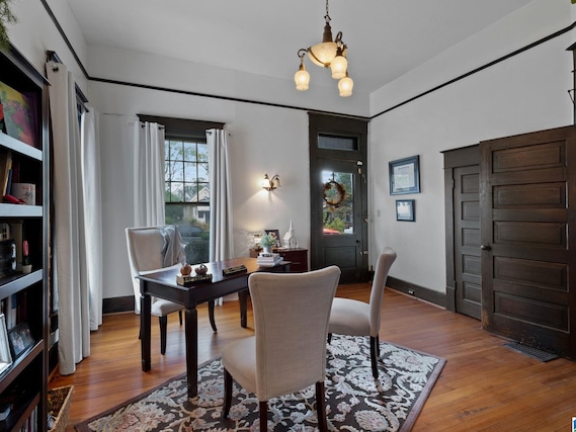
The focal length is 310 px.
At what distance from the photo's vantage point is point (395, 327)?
3614 mm

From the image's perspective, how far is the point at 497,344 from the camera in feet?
10.3

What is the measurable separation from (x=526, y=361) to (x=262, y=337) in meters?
2.59

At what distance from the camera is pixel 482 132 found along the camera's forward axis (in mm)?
3786

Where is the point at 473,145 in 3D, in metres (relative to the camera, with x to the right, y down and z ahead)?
(2.27, -0.87, 3.86)

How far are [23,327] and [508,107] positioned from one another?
460 centimetres

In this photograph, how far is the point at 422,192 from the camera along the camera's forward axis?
4636mm

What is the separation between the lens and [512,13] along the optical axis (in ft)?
11.4

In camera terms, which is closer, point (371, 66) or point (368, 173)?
point (371, 66)

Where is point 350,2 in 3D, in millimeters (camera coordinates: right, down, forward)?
(639, -2182, 3217)

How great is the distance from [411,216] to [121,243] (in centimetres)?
415

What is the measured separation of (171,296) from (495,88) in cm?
410

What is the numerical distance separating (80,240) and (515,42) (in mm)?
4956

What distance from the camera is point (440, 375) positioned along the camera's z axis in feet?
8.34

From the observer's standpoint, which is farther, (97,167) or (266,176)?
(266,176)

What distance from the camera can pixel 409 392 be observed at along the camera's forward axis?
7.57 feet

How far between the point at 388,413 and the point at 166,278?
1.85m

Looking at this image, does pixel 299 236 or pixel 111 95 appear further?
pixel 299 236

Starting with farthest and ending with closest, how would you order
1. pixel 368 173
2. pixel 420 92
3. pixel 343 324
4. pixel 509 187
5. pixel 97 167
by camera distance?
pixel 368 173, pixel 420 92, pixel 97 167, pixel 509 187, pixel 343 324

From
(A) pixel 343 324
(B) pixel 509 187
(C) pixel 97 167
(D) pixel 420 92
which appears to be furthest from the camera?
(D) pixel 420 92

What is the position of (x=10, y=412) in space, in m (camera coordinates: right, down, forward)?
(-1.26, 0.89, 1.42)

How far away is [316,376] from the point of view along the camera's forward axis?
183 cm

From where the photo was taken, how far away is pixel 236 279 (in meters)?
2.56
